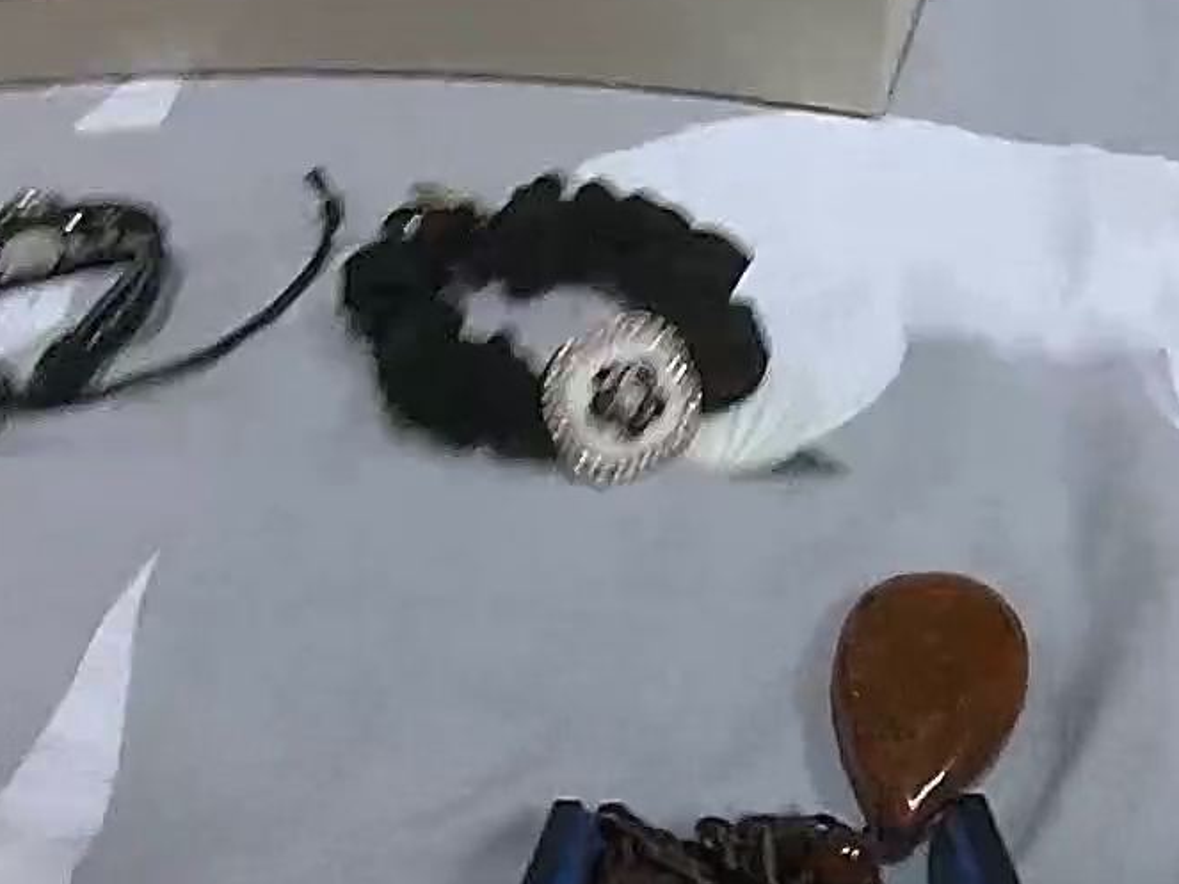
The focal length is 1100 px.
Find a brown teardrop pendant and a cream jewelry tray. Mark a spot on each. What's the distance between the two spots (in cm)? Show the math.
Brown teardrop pendant: at (929, 689), depth ≈ 13.0 cm
Cream jewelry tray: at (436, 40), depth ≈ 23.6 cm
Difference in the image plane ≈ 17.2 cm
Depth difference = 23.6 - 13.0 = 10.6 cm
Distance = √(difference in the image plane² + depth difference²) = √(17.2² + 10.6²) = 20.2 cm
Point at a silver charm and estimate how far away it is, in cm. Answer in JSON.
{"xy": [623, 401], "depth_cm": 15.7}
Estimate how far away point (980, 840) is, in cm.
11.0
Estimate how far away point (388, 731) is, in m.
0.131
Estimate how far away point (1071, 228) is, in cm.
20.2
